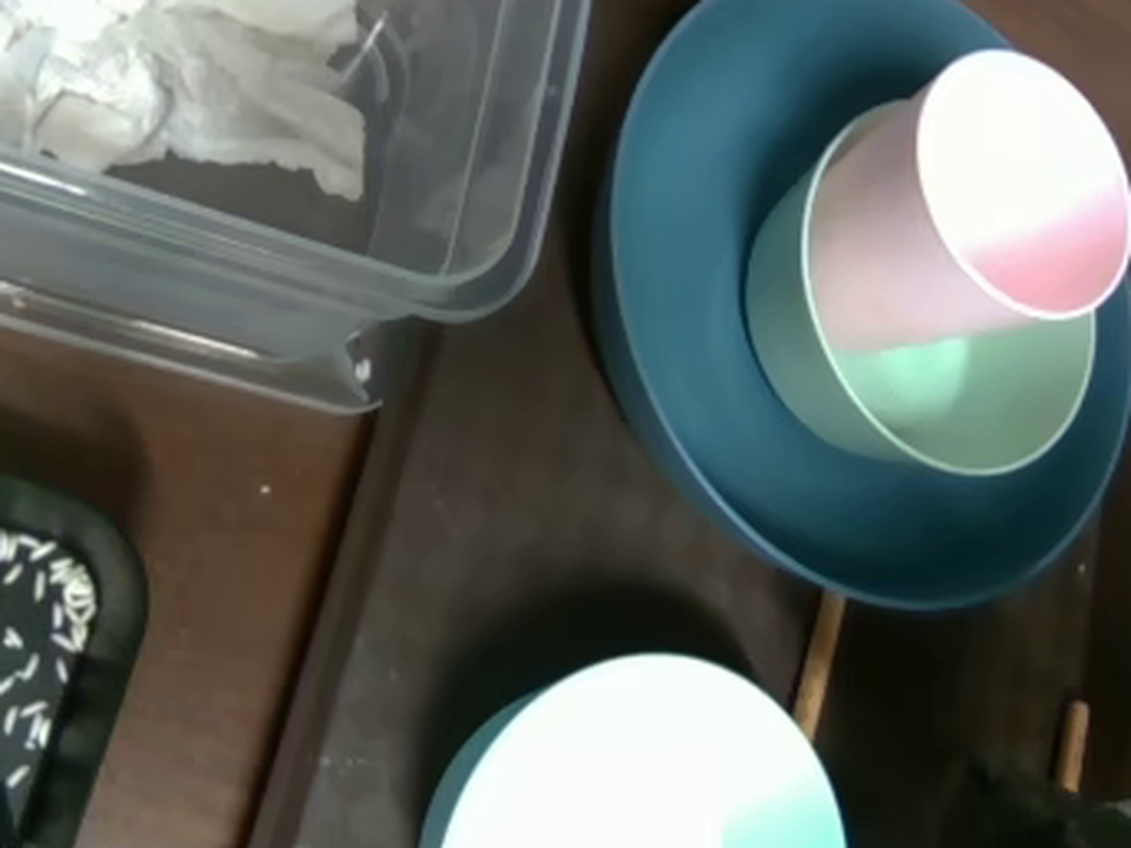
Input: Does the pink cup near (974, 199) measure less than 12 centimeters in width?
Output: yes
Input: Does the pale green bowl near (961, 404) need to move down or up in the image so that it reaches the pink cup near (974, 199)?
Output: up
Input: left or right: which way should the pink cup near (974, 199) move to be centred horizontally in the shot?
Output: left
